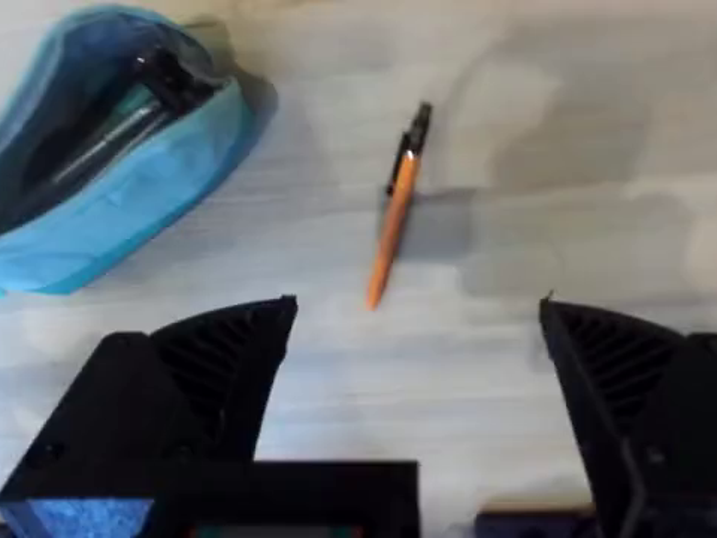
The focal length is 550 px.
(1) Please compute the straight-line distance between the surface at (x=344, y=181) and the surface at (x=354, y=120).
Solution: 1.6 inches
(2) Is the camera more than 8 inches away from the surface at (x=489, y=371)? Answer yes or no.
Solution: Yes
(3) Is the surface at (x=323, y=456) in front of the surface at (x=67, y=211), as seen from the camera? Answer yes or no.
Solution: No
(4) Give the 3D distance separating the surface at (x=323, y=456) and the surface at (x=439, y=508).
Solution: 3.9 inches
